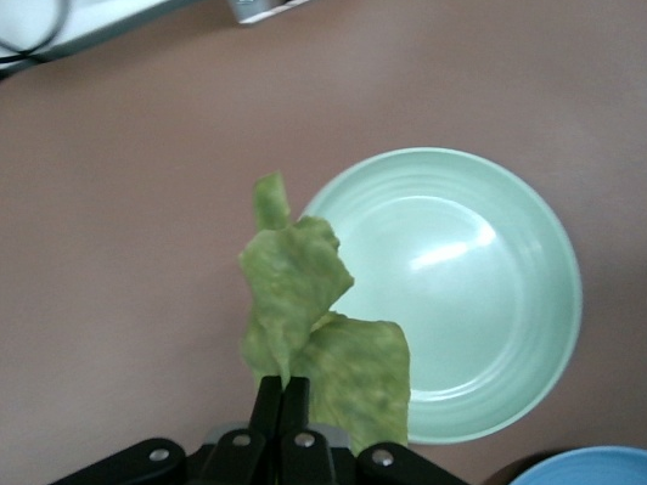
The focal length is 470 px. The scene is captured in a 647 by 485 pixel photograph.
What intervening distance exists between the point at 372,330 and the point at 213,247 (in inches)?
8.35

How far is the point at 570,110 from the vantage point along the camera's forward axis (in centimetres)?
36.4

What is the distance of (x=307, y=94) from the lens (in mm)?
367

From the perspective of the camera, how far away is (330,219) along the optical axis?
32.8cm

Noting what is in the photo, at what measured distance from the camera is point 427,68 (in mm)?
370

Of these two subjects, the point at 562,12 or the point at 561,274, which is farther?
the point at 562,12

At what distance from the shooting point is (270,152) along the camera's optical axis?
1.179ft

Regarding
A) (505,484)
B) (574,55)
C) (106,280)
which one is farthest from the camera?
(574,55)

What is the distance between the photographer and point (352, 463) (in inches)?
4.52

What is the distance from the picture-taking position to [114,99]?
368 mm

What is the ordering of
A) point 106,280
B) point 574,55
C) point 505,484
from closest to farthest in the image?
point 505,484 → point 106,280 → point 574,55

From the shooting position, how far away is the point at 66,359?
1.094 ft

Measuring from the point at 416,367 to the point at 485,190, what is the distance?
0.443 ft

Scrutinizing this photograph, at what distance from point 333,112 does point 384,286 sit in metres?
0.140

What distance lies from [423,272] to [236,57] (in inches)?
8.78

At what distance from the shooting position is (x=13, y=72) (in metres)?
0.374

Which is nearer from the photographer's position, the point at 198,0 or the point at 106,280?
the point at 106,280

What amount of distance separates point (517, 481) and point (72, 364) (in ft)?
1.024

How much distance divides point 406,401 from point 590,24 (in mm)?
367

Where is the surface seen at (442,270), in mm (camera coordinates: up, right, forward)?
(-20, 83, 333)

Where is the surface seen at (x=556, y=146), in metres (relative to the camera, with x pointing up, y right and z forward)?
(0.073, 0.176, 0.358)

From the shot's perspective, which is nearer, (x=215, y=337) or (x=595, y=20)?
(x=215, y=337)

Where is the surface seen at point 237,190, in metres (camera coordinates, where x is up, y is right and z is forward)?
(0.039, -0.065, 0.354)
